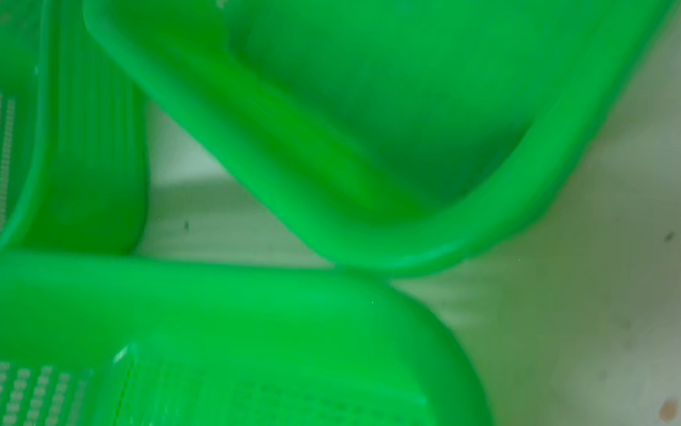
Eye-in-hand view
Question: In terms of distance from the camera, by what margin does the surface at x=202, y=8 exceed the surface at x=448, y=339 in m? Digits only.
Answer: 0.258

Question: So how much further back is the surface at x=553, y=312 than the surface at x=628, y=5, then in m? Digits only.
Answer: 0.077

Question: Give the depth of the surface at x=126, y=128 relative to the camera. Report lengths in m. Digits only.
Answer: 0.443

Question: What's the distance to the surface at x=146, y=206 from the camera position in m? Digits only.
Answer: 0.437

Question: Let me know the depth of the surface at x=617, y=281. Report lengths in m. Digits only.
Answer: 0.197

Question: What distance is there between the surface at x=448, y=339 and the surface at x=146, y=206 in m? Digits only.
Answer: 0.343

